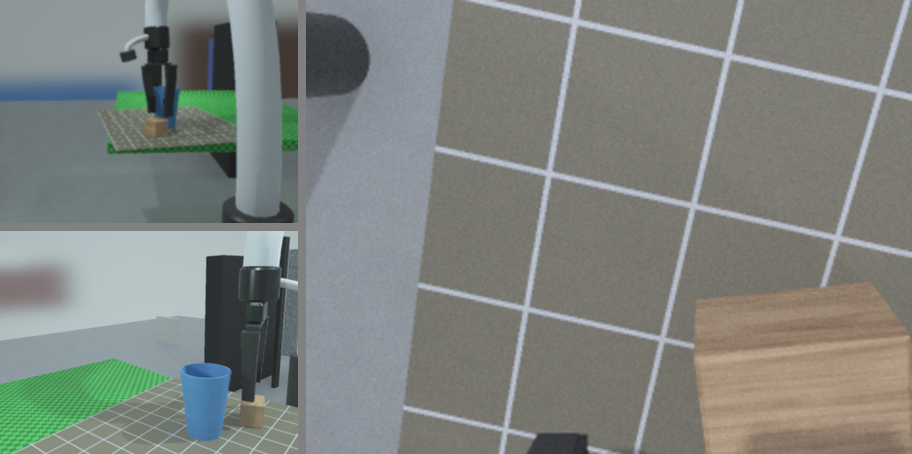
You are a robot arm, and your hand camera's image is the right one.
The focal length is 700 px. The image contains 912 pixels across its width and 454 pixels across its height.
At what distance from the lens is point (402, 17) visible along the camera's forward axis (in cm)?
82.8

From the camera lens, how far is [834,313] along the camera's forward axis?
0.557 feet

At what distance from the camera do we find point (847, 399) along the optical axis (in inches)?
6.08

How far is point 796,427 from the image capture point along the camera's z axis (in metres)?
0.158

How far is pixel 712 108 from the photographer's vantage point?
0.185 m

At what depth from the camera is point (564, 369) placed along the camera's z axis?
0.682 ft
